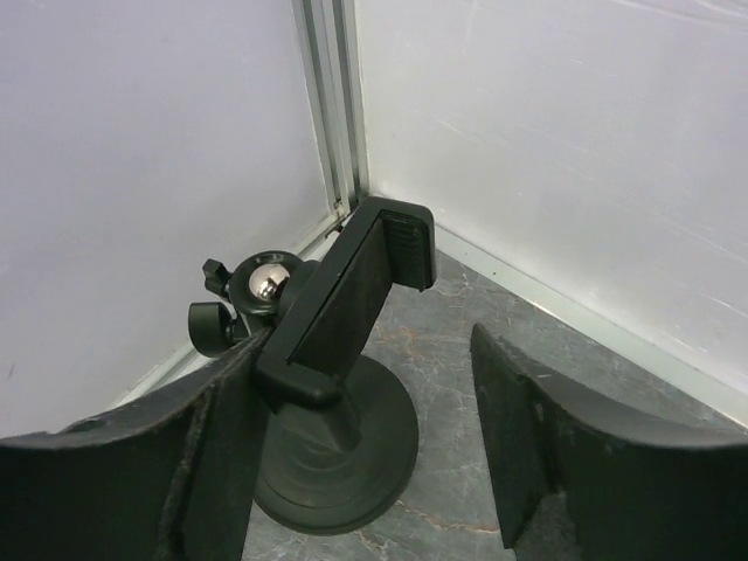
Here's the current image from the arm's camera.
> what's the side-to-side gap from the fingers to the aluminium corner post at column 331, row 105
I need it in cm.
3.6 cm left
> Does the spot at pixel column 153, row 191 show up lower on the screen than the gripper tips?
no
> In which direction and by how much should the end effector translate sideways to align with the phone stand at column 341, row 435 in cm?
0.9 cm left
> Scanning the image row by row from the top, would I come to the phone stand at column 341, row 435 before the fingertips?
no
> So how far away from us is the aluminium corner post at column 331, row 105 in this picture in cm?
35.8 cm
